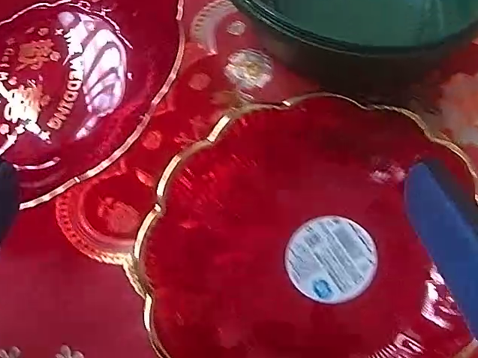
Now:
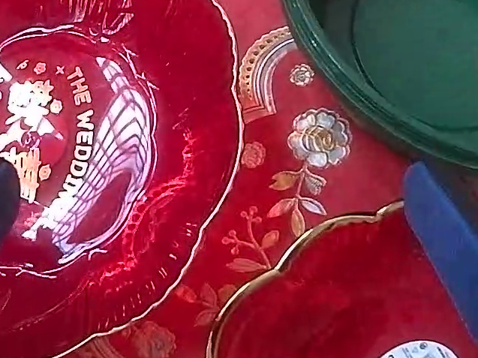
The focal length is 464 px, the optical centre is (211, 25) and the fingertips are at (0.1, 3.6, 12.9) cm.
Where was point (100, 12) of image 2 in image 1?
out of view
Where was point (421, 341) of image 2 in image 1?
[334, 217]
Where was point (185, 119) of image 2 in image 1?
[149, 54]
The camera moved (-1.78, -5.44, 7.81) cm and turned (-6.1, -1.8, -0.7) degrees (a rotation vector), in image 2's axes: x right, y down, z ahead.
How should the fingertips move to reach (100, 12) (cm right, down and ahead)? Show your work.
Match in image 1: out of view, so can't triangulate
Depth by eye ≈ 22.8 cm
Right of the camera ≈ -5.6 cm
Down from the camera ≈ -0.7 cm
From the fingertips = (right, down, depth) − fingertips = (-5.6, -0.7, 22.8) − (0.1, 3.6, 12.9) = (-5.7, -4.3, 9.9) cm
Is that point where the fingertips would close? no
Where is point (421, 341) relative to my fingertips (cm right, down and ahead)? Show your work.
Match in image 1: (334, 217)
Lens distortion: too large to triangulate
Depth by eye ≈ 14.1 cm
Right of the camera ≈ 8.5 cm
Down from the camera ≈ 12.8 cm
From the fingertips = (right, down, depth) − fingertips = (8.5, 12.8, 14.1) − (0.1, 3.6, 12.9) = (8.4, 9.2, 1.2) cm
Is that point where the fingertips would close? no
